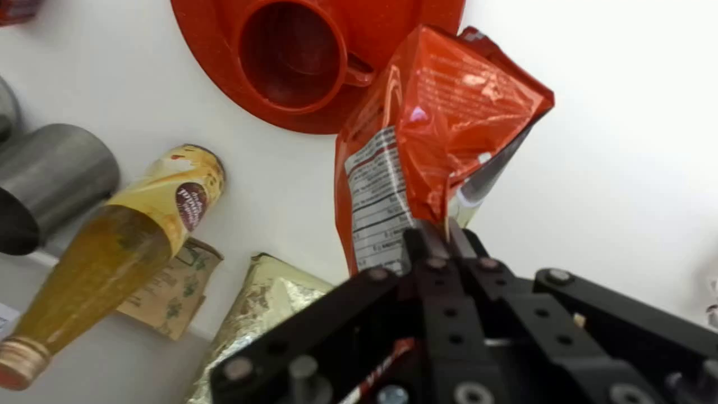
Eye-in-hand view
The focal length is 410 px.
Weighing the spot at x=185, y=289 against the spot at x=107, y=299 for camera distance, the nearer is the spot at x=107, y=299.
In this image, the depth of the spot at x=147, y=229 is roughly 34.7 cm.
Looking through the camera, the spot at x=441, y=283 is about 11.8 cm away.
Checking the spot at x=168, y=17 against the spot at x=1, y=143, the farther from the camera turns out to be the spot at x=1, y=143.
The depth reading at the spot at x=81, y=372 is 41.4 cm.
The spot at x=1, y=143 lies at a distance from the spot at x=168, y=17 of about 25.6 cm.
